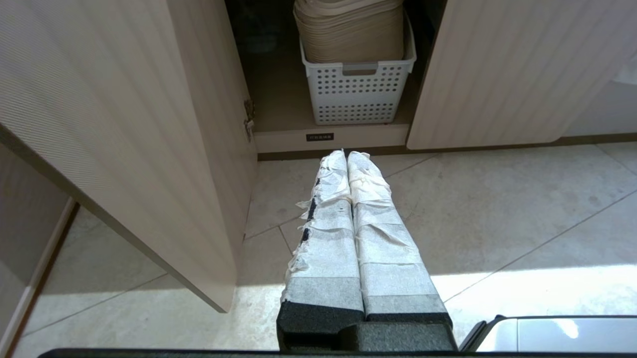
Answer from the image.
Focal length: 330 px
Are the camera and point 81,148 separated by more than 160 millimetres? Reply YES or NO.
YES
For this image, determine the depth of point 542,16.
approx. 579 millimetres
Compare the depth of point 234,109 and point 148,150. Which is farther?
point 234,109
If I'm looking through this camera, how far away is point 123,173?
approx. 339 millimetres
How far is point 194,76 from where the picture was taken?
approx. 489 millimetres
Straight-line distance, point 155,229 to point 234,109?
approx. 343 millimetres
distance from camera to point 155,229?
approx. 398 millimetres
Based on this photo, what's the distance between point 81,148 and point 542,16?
approx. 728 millimetres
